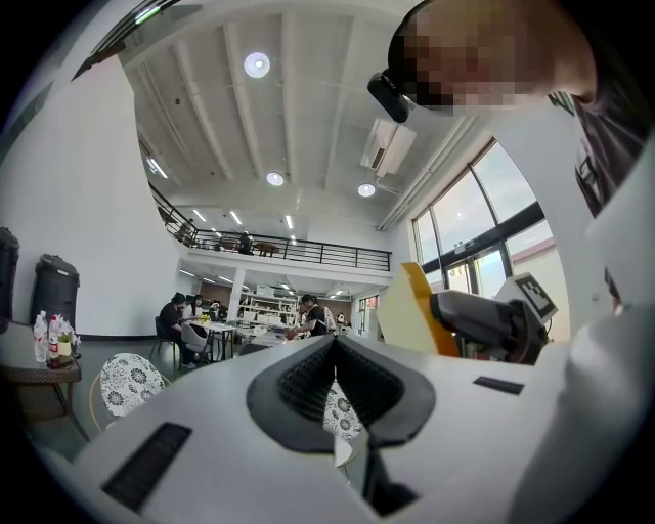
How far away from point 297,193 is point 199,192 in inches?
181.06

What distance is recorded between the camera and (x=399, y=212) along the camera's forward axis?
4.957m

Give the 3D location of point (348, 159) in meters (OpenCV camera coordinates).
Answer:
(0.670, -3.419, 4.633)

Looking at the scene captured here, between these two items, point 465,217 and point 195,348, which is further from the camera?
point 465,217

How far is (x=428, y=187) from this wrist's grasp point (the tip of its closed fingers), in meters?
4.918

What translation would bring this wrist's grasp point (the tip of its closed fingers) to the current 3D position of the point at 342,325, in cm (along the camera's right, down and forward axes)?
(81.1, 385.6, 864.9)

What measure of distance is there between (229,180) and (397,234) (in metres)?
7.370

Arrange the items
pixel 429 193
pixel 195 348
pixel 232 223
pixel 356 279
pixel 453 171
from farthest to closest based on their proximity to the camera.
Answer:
pixel 232 223
pixel 356 279
pixel 429 193
pixel 453 171
pixel 195 348

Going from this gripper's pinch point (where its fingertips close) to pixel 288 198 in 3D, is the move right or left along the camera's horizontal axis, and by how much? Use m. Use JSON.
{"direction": "left", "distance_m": 1.651}

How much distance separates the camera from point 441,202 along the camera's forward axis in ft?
12.053

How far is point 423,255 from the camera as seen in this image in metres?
4.451

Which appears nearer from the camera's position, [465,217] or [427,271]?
[465,217]

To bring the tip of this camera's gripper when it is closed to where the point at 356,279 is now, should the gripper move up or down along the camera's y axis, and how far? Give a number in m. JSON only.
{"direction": "down", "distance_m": 0.599}

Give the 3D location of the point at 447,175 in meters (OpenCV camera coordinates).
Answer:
(2.905, -2.077, 2.930)

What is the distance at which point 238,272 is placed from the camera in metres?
4.648

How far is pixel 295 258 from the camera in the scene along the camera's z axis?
5603 mm

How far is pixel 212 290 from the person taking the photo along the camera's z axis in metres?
7.941

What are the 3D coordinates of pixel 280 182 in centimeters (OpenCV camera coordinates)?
(-148.1, -242.6, 439.6)

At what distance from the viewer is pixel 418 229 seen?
4.781 meters

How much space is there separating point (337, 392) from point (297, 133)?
588.2 centimetres

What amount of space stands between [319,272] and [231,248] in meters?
3.608

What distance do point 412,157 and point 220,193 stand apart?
7.448m

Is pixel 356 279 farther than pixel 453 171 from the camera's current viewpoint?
Yes

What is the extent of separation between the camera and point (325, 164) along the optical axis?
5.007m

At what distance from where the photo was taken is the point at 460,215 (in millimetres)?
3018

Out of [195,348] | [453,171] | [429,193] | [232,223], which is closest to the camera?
[195,348]

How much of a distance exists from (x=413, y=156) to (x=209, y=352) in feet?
22.159
